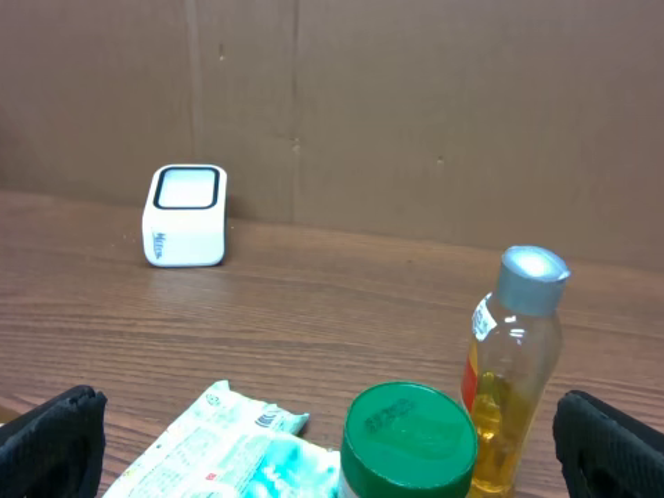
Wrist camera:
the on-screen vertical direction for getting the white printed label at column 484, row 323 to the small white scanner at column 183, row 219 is up
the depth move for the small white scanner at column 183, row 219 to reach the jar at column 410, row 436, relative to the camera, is closer
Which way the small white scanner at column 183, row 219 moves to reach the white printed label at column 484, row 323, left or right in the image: right.
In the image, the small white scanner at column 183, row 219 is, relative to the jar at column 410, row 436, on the left.
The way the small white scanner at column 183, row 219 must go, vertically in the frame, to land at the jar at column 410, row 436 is down.
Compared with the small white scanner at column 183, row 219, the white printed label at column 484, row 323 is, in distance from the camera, closer.
